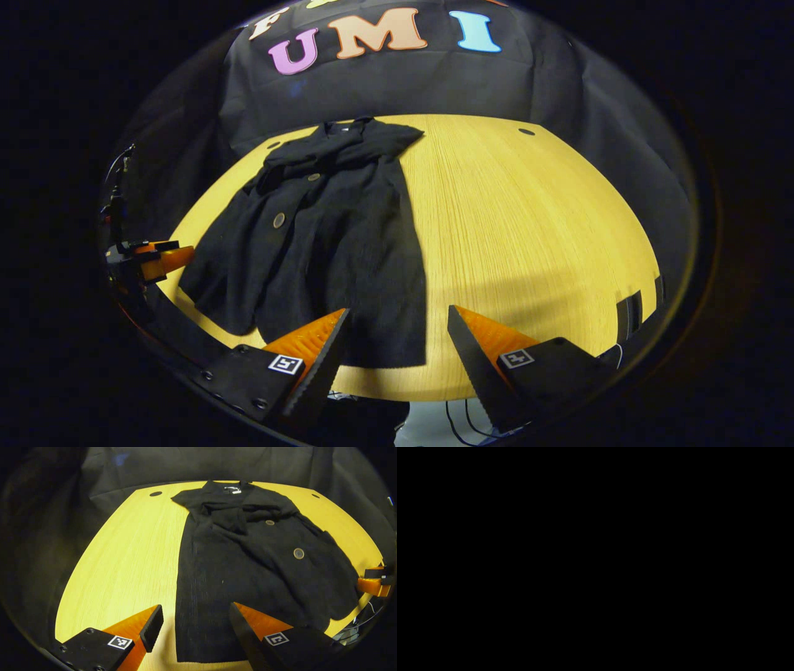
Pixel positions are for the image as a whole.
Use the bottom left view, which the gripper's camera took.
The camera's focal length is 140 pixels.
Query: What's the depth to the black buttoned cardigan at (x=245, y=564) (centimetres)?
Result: about 20.0 centimetres
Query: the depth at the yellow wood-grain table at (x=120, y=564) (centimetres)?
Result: about 21.6 centimetres
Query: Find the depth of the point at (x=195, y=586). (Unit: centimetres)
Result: about 18.1 centimetres
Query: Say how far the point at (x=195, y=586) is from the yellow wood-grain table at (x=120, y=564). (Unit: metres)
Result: about 0.142 metres
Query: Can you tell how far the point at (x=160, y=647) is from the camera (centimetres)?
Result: about 12.5 centimetres
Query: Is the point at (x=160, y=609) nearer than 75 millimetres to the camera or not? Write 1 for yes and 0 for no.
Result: 0
